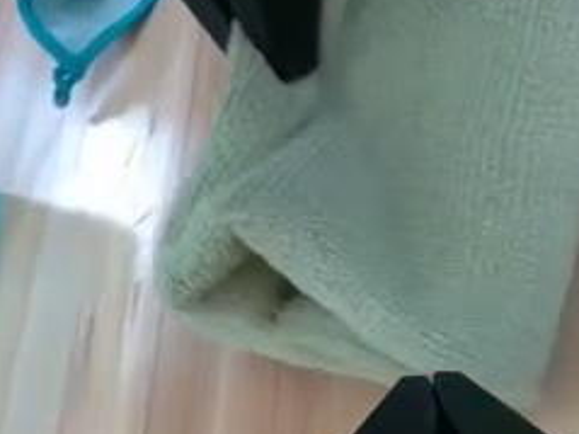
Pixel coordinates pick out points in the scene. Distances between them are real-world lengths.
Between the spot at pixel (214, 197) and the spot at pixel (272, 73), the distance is 3cm.
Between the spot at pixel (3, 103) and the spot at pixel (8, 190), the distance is 8cm.
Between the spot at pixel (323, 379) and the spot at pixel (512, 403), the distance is 6cm.
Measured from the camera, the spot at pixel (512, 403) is 14cm away.
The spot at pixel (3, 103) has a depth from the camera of 46cm.
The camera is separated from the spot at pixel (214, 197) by 16cm.
